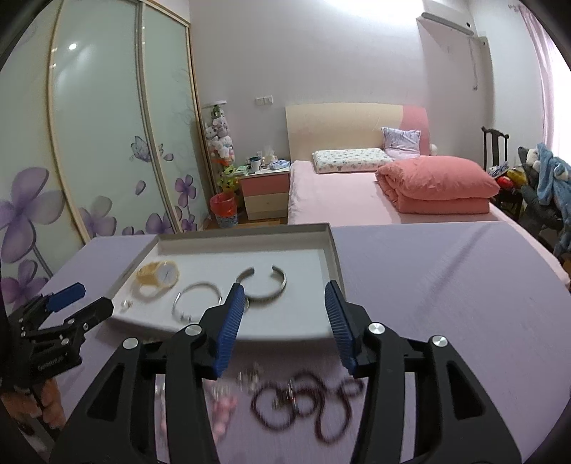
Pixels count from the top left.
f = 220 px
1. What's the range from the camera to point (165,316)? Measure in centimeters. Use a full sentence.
From the viewpoint of this photo, point (165,316) is 25 centimeters away.
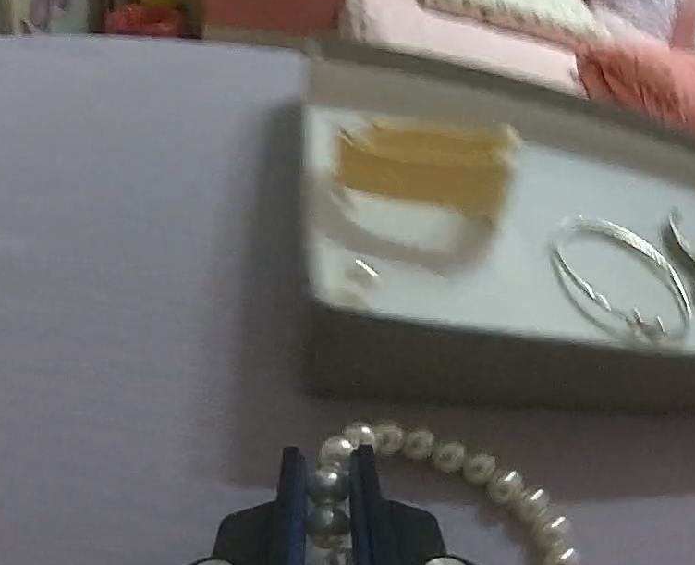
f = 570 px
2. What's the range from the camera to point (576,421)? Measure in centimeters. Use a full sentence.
From the viewpoint of this photo, point (576,421) is 17 centimeters away.
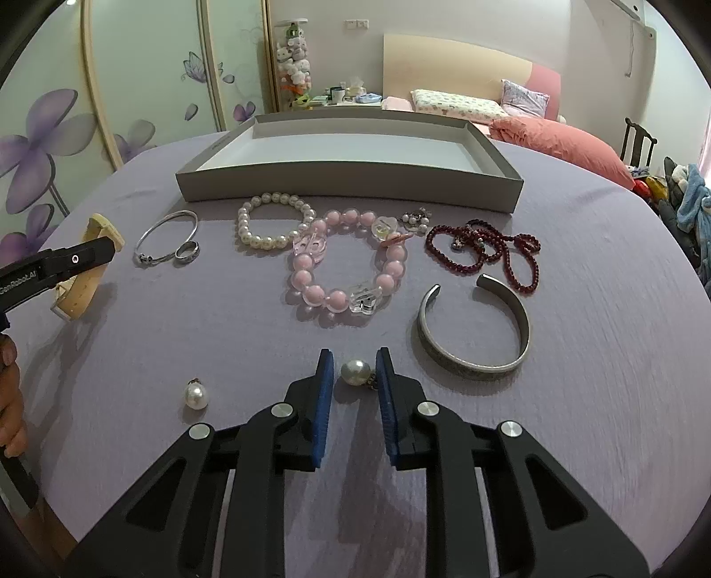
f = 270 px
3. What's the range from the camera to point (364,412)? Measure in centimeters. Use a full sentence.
From the viewpoint of this photo, point (364,412) is 11 centimeters away.
